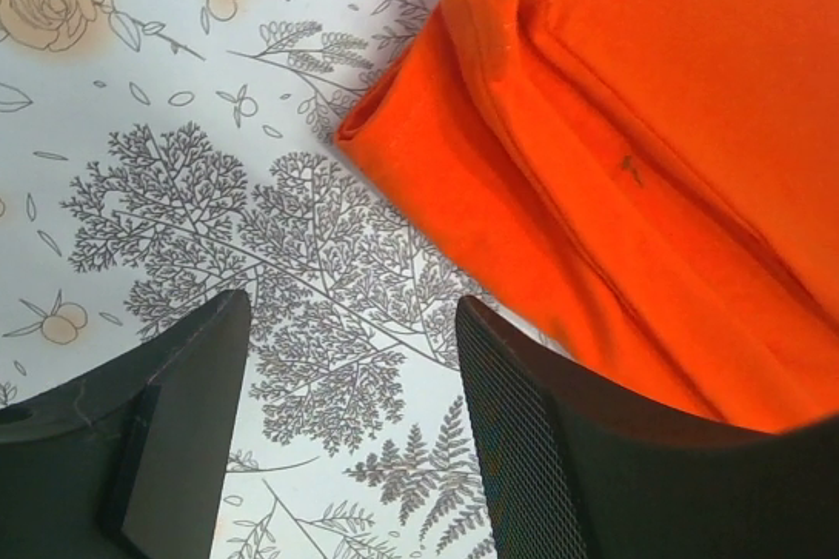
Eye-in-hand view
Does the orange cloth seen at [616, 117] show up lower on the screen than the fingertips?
No
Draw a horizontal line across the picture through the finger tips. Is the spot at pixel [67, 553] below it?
Yes
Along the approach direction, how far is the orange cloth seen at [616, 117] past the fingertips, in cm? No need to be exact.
Roughly 9 cm
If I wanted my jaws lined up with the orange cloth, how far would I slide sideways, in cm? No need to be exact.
Right: 9 cm
